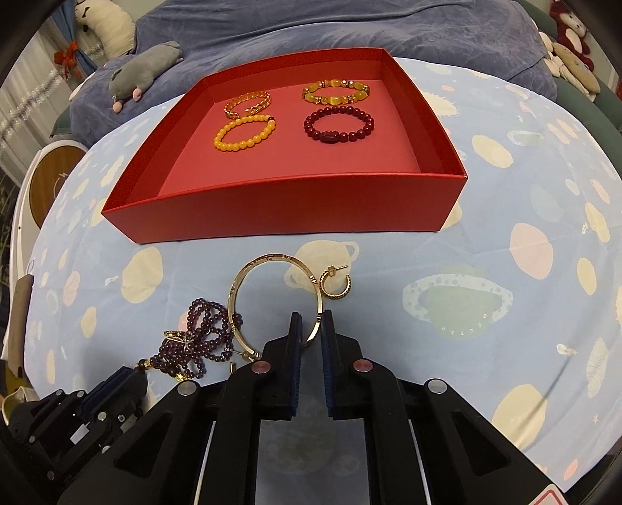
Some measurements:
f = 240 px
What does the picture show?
A robot gripper is at a gold bangle on a patterned tablecloth, near other jewelry and an open red box of bracelets.
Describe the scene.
A black gripper reaches over a table with a light blue patterned cloth, where a gold bangle, a gold hoop earring and a dark beaded strand lie. Behind them, an open red box holds four bracelets. Stuffed toys and a blue-grey covering are visible in the background.
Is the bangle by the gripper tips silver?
No, it's gold.
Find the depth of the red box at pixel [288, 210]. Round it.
0.13 metres
